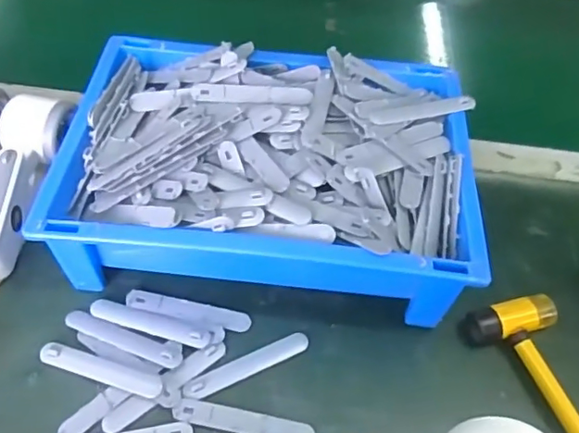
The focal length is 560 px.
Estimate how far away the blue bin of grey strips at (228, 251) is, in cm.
45.8
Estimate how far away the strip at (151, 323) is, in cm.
42.0
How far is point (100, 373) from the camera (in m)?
0.40
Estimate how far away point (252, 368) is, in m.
0.40
